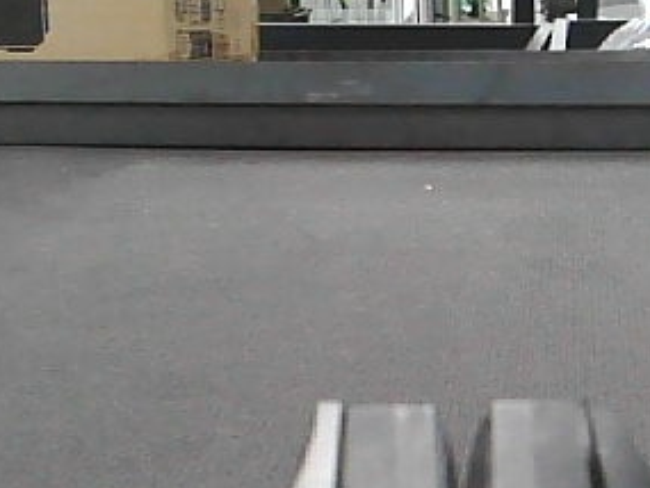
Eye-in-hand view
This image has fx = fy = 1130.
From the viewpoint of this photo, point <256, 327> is 24.0 in away.
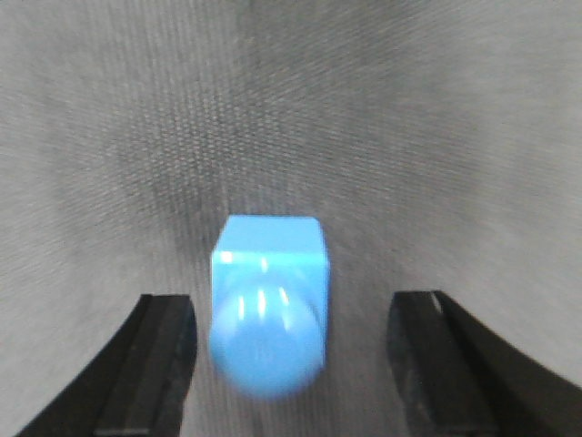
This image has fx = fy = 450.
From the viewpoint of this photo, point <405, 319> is 3.8 in away.
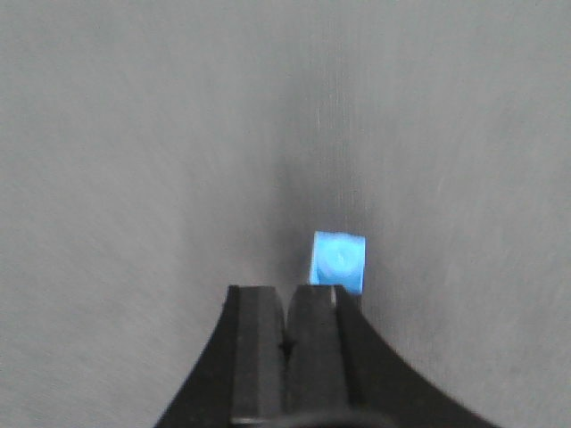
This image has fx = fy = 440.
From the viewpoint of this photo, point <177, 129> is 12.9 in away.
